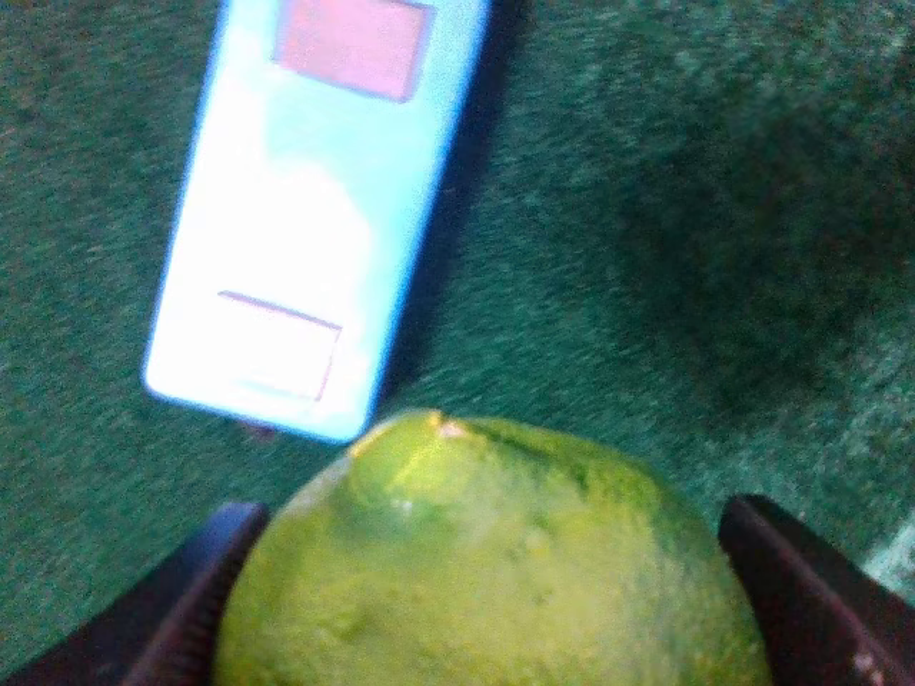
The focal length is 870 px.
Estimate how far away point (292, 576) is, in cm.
8.7
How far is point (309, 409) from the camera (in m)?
0.21
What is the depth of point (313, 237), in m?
0.20
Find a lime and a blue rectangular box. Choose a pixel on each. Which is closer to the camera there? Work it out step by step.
Lime: at (488, 542), depth ~ 8.3 cm
Blue rectangular box: at (308, 215), depth ~ 19.7 cm
Compare the depths: 8.3 < 19.7
Answer: lime
